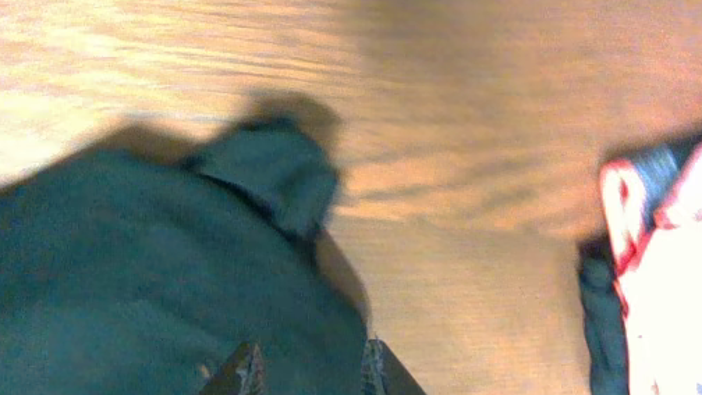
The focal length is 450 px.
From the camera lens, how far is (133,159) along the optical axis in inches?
9.74

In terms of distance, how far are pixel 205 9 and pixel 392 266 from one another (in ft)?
0.634

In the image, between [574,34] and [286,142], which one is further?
[574,34]

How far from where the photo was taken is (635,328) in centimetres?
30.4

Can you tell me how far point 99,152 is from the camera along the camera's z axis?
0.246 meters

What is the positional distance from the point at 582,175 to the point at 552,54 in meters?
0.084

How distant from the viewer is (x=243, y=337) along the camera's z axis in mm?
257

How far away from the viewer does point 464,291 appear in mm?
312

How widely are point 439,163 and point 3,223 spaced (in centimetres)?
25.7

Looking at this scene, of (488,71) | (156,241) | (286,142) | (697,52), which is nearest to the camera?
(156,241)

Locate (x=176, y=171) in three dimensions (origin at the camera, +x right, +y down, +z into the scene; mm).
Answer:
(-100, -15, 250)

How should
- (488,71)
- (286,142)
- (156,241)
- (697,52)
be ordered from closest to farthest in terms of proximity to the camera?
(156,241)
(286,142)
(488,71)
(697,52)

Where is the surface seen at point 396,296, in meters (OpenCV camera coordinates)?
(0.029, 0.066, 0.302)

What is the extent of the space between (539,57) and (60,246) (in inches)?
12.28

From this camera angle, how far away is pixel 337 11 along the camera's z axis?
0.271 m

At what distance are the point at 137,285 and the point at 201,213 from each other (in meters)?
0.053

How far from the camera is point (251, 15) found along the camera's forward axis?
260 mm

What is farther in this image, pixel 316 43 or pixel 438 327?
pixel 438 327

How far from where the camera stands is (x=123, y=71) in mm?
247

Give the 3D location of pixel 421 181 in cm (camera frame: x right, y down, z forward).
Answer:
(4.4, -1.0, 29.6)

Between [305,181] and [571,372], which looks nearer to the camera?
[305,181]

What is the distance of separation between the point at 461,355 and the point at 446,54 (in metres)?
0.201

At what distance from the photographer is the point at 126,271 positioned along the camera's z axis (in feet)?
0.783
